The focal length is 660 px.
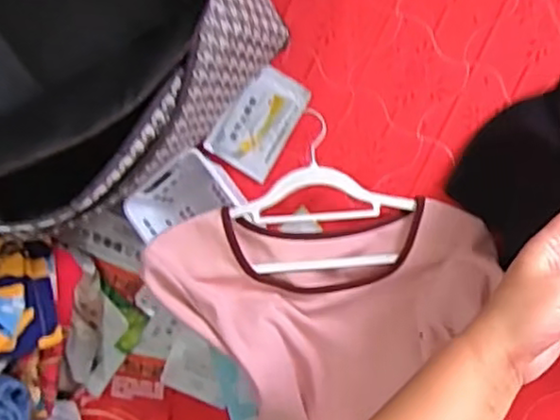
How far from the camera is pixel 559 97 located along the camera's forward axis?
70.9 cm

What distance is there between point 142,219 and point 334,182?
0.246 m

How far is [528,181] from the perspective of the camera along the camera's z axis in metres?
0.731

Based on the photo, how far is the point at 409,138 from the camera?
84.0cm

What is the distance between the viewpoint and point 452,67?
0.821 metres

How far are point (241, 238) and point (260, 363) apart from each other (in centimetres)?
14.8

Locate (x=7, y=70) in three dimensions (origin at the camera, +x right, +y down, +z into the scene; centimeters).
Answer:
(-25.8, -13.9, 78.4)

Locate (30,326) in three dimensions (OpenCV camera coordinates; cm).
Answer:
(-29.3, 14.9, 93.9)

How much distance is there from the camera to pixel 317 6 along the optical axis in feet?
2.886

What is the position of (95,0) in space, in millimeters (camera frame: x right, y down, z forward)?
(-180, -222, 804)

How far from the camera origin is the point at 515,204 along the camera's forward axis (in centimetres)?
74.8

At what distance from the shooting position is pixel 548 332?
1.256 feet

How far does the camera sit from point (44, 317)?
953 mm

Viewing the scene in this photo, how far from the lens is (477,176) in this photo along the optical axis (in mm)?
784
